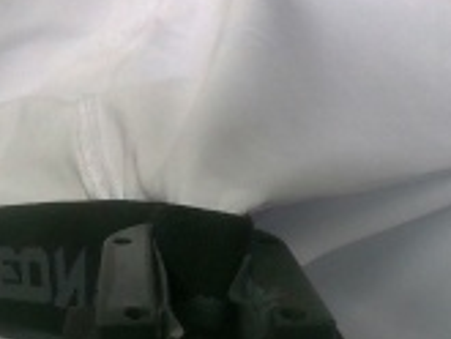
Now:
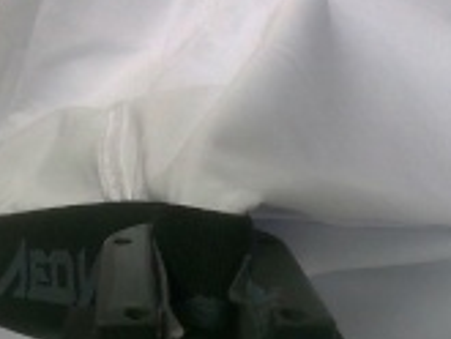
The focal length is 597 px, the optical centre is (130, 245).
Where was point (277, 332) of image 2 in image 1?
on the gripper
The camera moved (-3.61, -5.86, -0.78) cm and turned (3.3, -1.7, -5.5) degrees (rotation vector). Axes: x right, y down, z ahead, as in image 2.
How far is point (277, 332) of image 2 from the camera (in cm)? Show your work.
Same point in image 1: it moves with the camera, so can't triangulate
Depth ≈ 7.5 cm
